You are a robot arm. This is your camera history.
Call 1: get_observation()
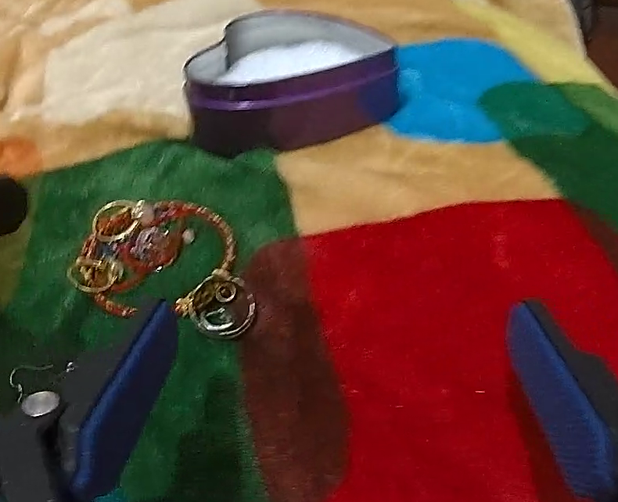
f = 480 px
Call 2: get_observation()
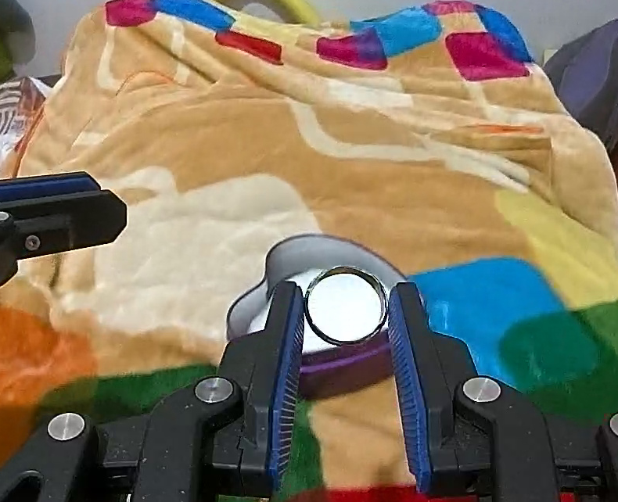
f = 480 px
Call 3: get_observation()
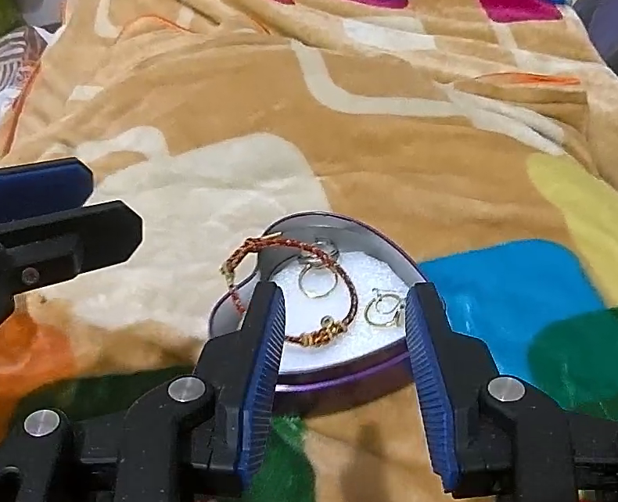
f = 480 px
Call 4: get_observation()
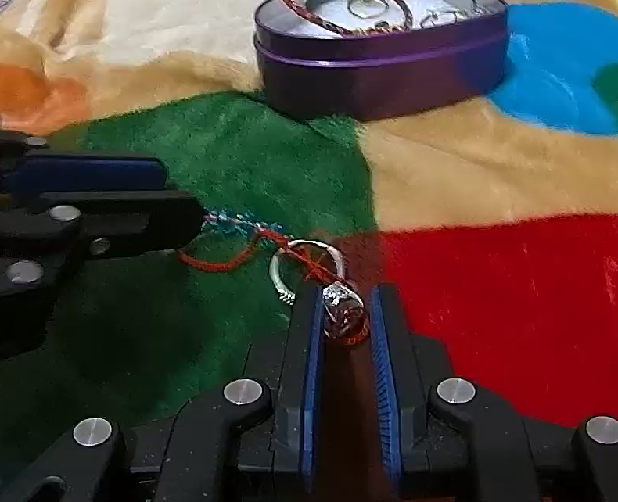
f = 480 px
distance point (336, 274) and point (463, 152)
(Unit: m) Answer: 0.062 metres
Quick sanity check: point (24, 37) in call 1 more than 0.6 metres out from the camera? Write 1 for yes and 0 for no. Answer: 0
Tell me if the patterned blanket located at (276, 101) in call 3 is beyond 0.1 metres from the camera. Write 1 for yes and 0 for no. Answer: 1
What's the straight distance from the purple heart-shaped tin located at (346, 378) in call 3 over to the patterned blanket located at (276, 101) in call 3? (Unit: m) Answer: 0.222 metres
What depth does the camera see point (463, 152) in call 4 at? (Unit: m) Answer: 0.157 metres
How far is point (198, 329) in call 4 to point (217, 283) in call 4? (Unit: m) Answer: 0.016 metres
